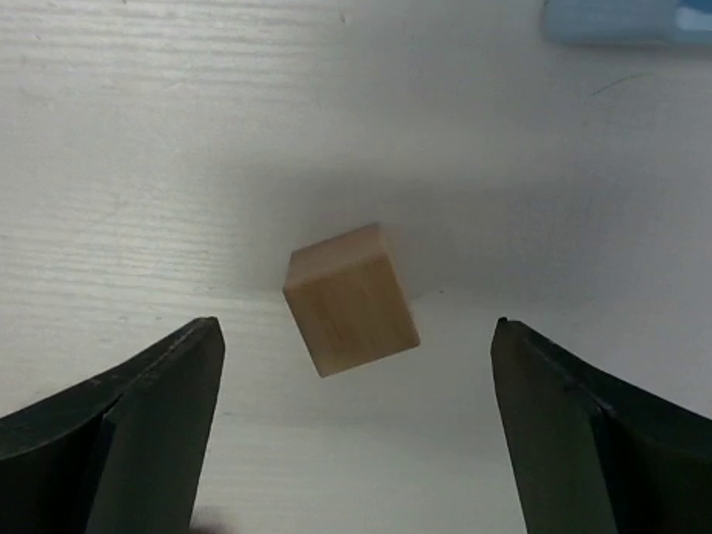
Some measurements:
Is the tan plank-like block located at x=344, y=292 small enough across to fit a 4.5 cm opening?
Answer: yep
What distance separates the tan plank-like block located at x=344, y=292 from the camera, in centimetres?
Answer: 15.8
